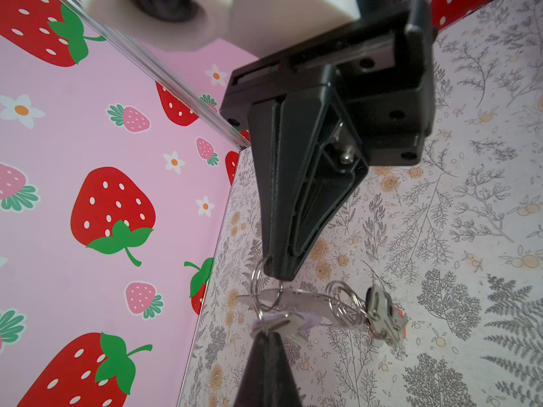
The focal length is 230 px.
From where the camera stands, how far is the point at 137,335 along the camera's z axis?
0.502 metres

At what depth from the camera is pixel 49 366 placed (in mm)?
393

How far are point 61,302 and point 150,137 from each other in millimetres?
404

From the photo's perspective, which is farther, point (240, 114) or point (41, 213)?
point (41, 213)

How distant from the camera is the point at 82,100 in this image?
0.526 metres

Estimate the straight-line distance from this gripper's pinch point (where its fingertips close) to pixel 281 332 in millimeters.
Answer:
13

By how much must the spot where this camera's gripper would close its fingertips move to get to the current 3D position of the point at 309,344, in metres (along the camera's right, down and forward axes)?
(0.062, 0.158, 0.266)

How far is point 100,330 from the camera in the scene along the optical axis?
0.457 metres

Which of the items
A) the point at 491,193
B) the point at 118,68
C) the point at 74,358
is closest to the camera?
the point at 491,193

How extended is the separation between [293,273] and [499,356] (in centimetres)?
27.0

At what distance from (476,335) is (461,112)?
0.296m

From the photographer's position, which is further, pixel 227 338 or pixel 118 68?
pixel 118 68

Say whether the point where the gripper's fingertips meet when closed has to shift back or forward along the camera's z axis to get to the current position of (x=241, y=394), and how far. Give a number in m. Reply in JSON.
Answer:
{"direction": "back", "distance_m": 0.030}

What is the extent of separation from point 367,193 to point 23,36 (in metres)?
0.745

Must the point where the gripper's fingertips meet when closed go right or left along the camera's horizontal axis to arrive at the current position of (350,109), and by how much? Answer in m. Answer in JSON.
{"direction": "right", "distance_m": 0.038}

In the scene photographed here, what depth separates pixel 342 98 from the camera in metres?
0.099

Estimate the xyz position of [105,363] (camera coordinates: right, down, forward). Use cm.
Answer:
(-34.1, 30.7, 45.0)

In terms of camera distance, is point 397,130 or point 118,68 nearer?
point 397,130

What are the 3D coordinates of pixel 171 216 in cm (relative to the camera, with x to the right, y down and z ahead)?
(-27.4, 3.4, 62.2)

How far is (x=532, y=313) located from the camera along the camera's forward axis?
0.225 m

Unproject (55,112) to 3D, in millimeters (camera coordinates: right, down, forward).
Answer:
(-457, -181, 484)

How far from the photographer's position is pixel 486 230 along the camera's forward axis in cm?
27.7

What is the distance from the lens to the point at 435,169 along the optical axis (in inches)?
13.73

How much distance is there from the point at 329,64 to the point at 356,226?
0.332 metres

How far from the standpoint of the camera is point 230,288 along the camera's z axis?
0.544m

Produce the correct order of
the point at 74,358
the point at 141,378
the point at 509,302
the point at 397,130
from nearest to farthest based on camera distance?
1. the point at 397,130
2. the point at 509,302
3. the point at 74,358
4. the point at 141,378
